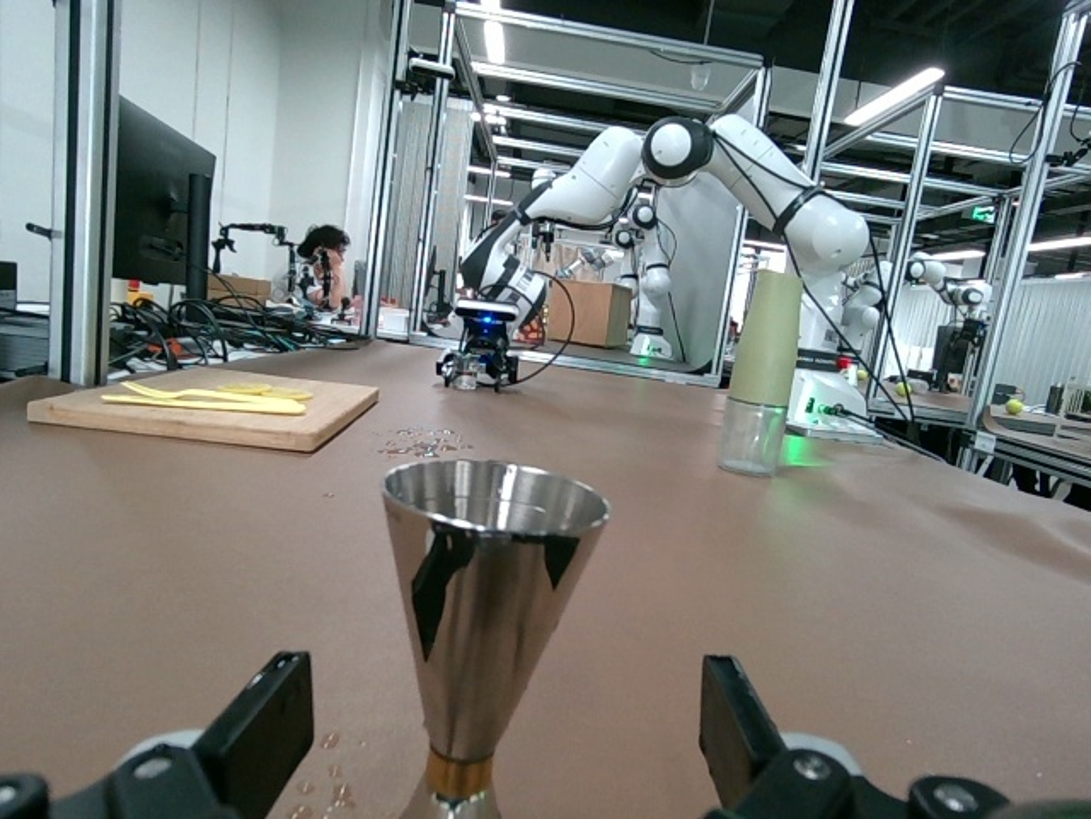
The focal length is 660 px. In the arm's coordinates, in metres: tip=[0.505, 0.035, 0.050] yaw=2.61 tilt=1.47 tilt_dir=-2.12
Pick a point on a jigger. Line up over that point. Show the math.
Jigger: at (495, 538)
Spot straight below the gripper: (509, 666)
Gap right in the image ≈ -0.005 m
Gap up in the image ≈ -0.039 m (measured parallel to the ground, though from here the point appears above the landing spot)
Image right, in the arm's axes = (cos(yaw), sin(yaw)) = (cos(2.61), sin(2.61)) = (-0.862, 0.507)
Image up, in the arm's axes = (-sin(yaw), cos(yaw)) = (-0.507, -0.862)
Move = gap right × image right + gap up × image up = -0.005 × (-0.862, 0.507) + (-0.039) × (-0.507, -0.862) = (0.024, 0.031) m
New position = tip + move = (0.505, 0.035) + (0.024, 0.031) = (0.529, 0.066) m
Distance to move = √(0.024² + 0.031²) = 0.039 m
Lined up already (within 0.02 m)? 0.039 ≥ 0.02, so no
